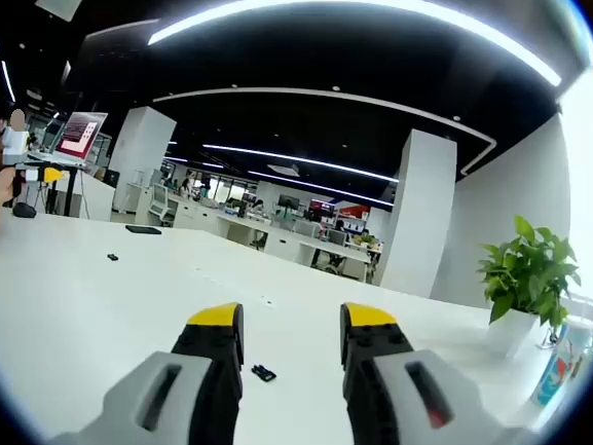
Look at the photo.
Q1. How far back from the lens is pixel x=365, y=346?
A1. It's about 63 mm away.

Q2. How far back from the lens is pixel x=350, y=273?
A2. It's about 4280 mm away.

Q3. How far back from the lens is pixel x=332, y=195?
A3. It's about 4459 mm away.

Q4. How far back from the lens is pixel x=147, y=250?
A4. It's about 540 mm away.

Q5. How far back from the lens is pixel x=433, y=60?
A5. It's about 1185 mm away.

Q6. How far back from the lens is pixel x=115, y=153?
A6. It's about 3346 mm away.

